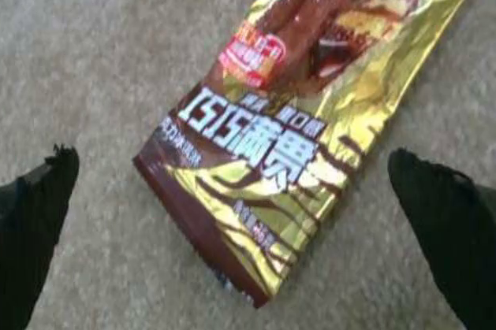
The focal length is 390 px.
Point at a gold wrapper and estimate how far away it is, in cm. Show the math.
Position in the image: (322, 83)
Endpoints: (254, 1), (401, 99)
Apparent size = sqrt((401 - 254)^2 + (99 - 1)^2) = 177 px
Physical size ≈ 7.3 cm
Depth = focal length * physical size / apparent size = 390 * 7.3 / 177 = 16.1 cm
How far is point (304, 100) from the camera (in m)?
0.152
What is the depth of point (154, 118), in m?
0.186
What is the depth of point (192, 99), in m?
0.170
